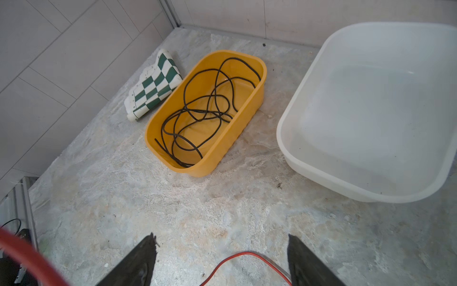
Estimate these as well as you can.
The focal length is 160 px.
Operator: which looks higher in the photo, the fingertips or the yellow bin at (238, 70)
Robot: the yellow bin at (238, 70)
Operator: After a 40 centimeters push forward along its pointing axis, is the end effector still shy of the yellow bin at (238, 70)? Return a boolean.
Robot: false
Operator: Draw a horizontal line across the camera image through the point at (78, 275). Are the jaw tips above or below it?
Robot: above
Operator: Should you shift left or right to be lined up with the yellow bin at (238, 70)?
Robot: right
